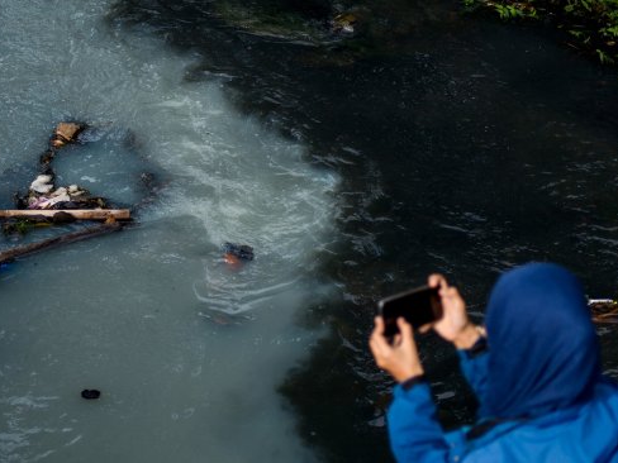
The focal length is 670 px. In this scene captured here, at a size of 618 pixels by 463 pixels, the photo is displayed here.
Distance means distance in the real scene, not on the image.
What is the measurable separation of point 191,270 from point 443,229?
2.11m

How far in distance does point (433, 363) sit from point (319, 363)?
0.77 m

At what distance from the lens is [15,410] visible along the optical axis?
4293 millimetres

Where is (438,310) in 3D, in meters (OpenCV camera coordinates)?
(0.44, 0.27, 2.30)

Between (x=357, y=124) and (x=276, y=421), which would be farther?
(x=357, y=124)

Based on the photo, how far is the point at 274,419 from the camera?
4276 mm

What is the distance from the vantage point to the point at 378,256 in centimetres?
538

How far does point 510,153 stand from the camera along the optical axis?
6431 millimetres

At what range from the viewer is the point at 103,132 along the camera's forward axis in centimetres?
659

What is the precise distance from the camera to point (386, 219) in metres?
5.72

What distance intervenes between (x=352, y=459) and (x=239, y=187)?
2809 millimetres

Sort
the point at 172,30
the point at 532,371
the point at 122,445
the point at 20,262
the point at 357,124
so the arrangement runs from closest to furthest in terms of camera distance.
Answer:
the point at 532,371 → the point at 122,445 → the point at 20,262 → the point at 357,124 → the point at 172,30

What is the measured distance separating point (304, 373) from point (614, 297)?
2.39 meters

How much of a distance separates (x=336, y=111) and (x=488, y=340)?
16.5 feet

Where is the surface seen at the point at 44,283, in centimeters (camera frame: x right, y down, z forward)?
(-206, 41, 514)

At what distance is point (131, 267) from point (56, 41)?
3931 mm

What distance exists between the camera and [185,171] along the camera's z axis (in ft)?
20.2

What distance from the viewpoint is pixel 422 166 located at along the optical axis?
20.6ft

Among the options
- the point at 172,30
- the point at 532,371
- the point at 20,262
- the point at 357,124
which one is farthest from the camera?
the point at 172,30

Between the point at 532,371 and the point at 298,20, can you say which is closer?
the point at 532,371

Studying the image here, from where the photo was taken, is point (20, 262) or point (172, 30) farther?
point (172, 30)

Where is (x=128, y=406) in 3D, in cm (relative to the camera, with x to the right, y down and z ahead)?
(-118, 115, 434)

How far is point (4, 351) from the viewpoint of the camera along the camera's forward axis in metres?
4.64
